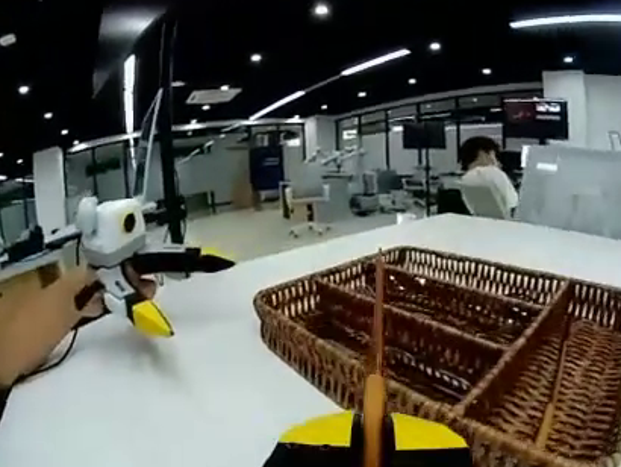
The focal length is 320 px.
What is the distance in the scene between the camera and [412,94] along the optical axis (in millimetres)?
5398

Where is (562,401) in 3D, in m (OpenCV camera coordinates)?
(0.182, 0.121, 0.157)

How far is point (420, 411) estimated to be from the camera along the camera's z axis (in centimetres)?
14.9

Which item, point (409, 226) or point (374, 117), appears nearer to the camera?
point (409, 226)

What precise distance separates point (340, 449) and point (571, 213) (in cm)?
99.7

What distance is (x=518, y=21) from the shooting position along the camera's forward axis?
2.523m

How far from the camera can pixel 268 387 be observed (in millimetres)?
260

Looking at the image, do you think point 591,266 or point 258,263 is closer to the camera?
point 591,266

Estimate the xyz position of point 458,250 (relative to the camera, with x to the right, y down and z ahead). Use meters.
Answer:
(0.296, 0.031, 0.598)

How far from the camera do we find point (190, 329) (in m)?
0.391

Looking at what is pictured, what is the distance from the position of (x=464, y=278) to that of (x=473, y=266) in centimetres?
2.3

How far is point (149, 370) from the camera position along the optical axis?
0.981 ft

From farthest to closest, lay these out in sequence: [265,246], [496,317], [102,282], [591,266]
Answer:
[265,246] > [591,266] > [102,282] > [496,317]

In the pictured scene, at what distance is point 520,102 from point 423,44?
218.1cm

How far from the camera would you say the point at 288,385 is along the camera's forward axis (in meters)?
0.260

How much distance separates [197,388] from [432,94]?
6.140 meters

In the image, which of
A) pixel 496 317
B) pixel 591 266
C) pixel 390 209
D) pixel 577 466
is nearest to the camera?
pixel 577 466

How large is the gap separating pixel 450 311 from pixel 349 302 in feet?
0.368

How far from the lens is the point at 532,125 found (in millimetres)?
2266

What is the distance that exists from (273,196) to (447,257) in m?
5.588

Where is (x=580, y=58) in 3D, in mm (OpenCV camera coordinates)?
(3832, -2892, 3008)

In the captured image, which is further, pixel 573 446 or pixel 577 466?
pixel 573 446

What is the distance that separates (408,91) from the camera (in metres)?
5.417
